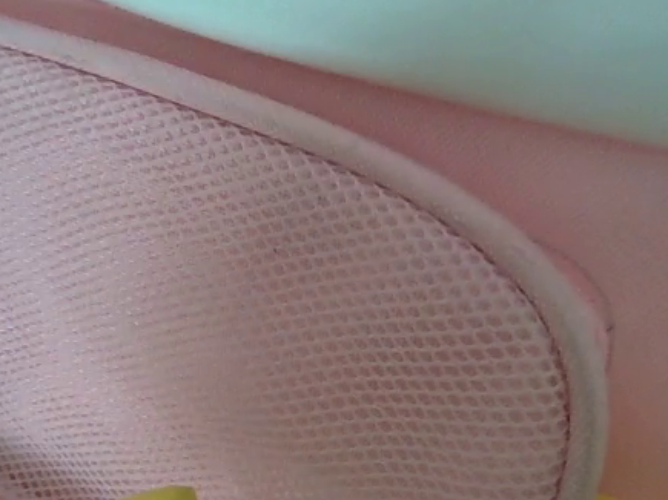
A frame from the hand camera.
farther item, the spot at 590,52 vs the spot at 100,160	The spot at 100,160
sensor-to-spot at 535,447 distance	75 mm
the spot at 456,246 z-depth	78 mm
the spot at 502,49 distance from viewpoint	77 mm
